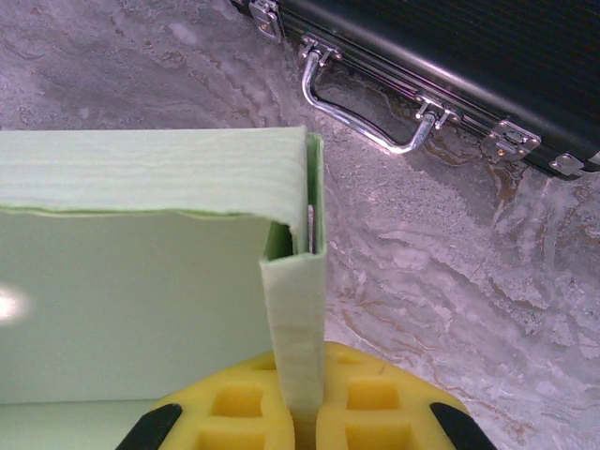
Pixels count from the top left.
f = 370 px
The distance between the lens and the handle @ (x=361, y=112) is 28.5 cm.
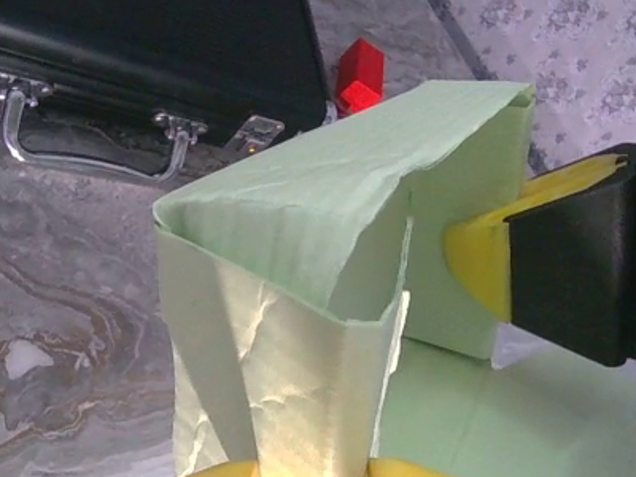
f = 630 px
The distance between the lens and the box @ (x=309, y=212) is 8.4 cm.
